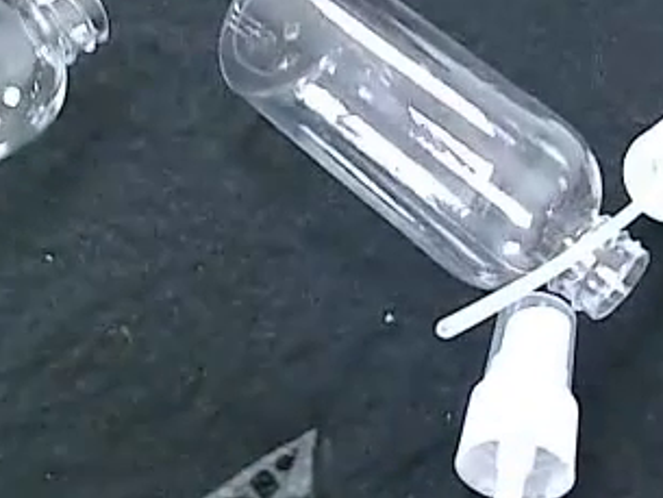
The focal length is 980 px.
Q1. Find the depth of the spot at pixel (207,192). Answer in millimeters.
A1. 242 mm

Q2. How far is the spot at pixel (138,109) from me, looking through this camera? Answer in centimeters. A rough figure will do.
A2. 26 cm

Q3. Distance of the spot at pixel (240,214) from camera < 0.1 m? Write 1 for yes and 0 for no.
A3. 0

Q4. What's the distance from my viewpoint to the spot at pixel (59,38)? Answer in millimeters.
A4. 255 mm

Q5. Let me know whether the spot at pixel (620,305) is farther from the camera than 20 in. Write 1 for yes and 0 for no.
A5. 0

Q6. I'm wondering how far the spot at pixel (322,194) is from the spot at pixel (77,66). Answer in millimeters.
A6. 78 mm

